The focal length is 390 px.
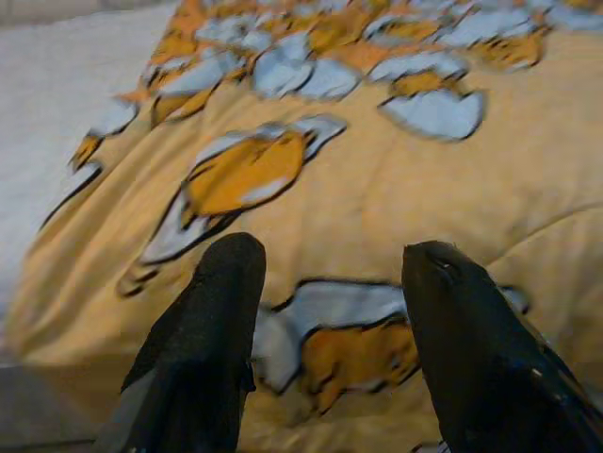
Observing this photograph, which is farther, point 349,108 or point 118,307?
point 349,108

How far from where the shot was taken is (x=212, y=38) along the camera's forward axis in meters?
0.809

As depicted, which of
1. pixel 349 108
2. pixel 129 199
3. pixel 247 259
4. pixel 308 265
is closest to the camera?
pixel 247 259

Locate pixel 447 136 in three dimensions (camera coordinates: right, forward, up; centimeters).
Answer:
(15.6, 42.3, 10.2)

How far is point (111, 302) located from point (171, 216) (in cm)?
9.9

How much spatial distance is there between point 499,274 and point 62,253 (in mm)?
412

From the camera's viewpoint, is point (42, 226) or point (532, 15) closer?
point (42, 226)

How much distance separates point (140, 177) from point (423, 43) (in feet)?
1.645

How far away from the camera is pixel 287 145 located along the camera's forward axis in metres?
0.435

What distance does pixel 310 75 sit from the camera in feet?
1.901

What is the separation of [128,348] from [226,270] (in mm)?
331

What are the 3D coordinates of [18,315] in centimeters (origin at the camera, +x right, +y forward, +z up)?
(-26.1, 34.9, -7.8)

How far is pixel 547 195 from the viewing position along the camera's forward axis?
1.153 ft

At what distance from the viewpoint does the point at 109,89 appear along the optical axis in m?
0.685

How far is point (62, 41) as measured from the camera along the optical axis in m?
0.958

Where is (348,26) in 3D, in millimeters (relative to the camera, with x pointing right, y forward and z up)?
(84, 742, 392)

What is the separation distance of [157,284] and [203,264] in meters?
0.307

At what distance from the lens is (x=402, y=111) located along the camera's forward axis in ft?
1.543

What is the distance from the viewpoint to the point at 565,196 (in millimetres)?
350

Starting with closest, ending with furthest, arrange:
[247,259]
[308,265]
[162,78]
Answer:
[247,259] < [308,265] < [162,78]

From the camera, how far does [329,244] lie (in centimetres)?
33.9

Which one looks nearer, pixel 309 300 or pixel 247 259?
pixel 247 259

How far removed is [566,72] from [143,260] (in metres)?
0.557
